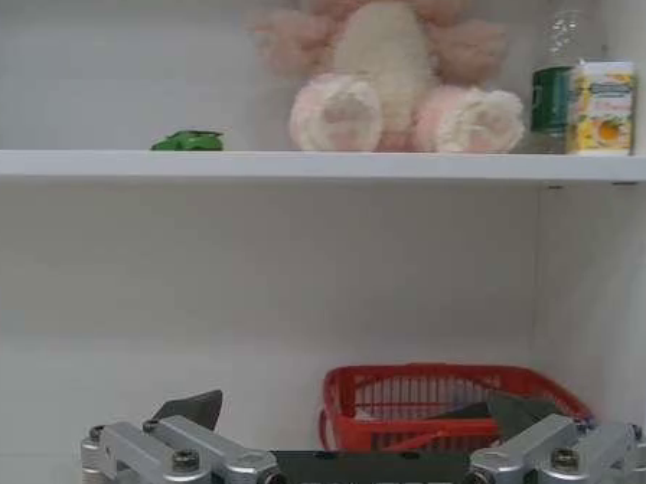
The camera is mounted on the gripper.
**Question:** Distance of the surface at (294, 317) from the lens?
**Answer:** approx. 26.7 inches

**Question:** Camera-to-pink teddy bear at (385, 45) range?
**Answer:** approx. 21.1 inches

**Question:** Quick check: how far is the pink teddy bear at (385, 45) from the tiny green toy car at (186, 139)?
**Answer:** approx. 8.0 inches

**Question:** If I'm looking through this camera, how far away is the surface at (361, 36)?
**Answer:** approx. 21.5 inches

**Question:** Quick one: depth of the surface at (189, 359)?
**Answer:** approx. 26.7 inches

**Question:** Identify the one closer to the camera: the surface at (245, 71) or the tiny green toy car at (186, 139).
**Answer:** the tiny green toy car at (186, 139)

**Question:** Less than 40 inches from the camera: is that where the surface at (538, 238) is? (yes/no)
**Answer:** yes

